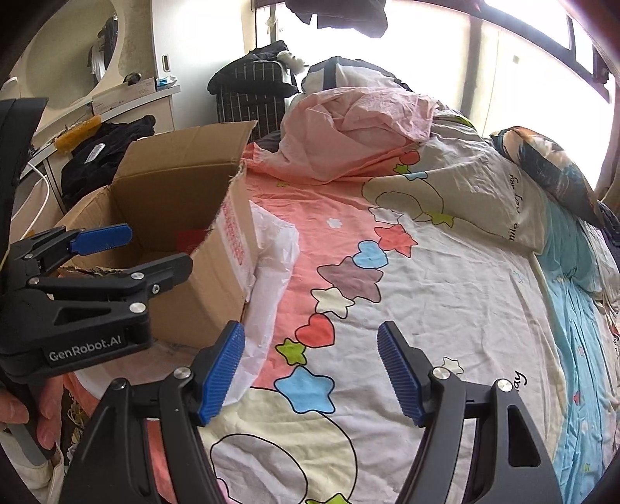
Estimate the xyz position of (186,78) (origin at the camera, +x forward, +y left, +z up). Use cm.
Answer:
(71.0, 55.5, 83.6)

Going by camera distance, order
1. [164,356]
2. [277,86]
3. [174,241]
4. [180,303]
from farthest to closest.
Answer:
[277,86] > [174,241] > [164,356] > [180,303]

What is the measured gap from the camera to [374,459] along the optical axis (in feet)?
0.579

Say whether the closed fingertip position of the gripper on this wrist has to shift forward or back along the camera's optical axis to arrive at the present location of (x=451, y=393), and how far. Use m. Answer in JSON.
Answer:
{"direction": "back", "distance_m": 0.068}

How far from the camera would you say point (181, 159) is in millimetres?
253

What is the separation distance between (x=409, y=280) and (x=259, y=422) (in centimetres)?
27.8

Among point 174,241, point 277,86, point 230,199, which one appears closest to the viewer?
point 230,199

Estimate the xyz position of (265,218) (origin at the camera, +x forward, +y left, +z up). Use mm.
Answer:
(403, 78, 80)

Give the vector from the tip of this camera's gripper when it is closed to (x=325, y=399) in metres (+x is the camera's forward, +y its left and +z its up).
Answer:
(0.097, -0.015, -0.107)

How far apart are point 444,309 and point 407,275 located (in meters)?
0.080

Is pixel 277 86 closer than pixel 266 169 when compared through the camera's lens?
No

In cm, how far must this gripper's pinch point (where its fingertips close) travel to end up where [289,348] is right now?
15.2

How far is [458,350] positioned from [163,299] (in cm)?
34.0

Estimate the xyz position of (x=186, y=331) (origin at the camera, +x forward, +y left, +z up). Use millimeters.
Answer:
(219, 130, -69)

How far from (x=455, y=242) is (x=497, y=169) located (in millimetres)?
220

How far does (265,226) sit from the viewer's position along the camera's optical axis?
0.392 m

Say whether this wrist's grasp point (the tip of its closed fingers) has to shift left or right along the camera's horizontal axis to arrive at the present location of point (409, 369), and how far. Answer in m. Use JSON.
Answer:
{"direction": "right", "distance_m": 0.036}

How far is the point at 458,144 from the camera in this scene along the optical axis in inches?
16.74

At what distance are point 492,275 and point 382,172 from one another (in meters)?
0.315

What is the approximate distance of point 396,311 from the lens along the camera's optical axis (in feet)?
0.986

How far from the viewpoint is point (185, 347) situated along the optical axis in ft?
0.845

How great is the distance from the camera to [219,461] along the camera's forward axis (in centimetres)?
16.9

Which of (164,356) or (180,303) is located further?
(164,356)

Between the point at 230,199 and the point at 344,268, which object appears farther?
the point at 344,268

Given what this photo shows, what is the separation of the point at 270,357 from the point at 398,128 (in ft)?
1.611

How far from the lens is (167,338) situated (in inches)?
9.49

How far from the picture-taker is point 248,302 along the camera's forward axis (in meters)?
0.293
